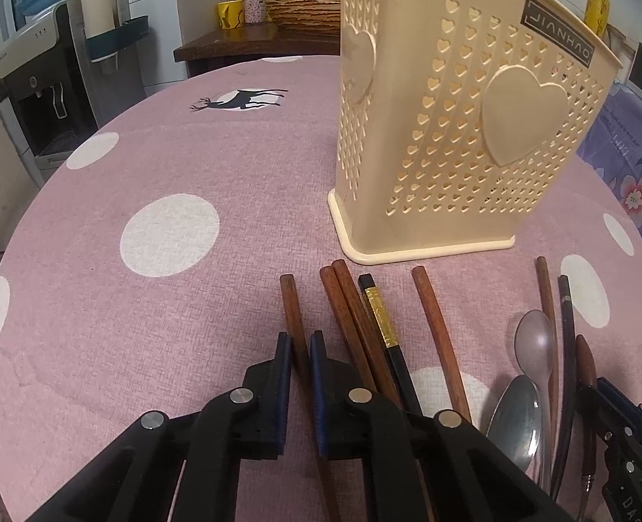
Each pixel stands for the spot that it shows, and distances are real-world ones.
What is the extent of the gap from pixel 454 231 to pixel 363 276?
0.061m

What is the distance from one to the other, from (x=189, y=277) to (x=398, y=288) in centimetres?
11.3

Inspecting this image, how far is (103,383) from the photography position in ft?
0.344

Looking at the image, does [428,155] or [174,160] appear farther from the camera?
[174,160]

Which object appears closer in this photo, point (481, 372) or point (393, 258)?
point (481, 372)

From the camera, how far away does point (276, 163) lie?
0.210 meters

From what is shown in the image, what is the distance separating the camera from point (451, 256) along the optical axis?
0.167m

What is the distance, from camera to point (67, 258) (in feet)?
0.477

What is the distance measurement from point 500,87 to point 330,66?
0.383 m

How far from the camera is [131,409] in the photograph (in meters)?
0.101

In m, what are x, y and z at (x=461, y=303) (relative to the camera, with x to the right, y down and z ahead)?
(0.079, 0.023, 0.148)

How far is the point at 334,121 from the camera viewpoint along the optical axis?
25.7cm

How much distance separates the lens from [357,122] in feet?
0.373

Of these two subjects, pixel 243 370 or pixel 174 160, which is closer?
pixel 243 370

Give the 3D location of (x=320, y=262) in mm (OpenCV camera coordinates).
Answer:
(0, 1, 158)

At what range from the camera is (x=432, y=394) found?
11.8cm

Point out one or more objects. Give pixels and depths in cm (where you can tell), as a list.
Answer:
- pink dotted tablecloth [159,328]: 12.7 cm
- cream heart-pattern utensil holder [465,139]: 9.8 cm
- water dispenser [45,92]

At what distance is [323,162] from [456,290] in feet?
0.439
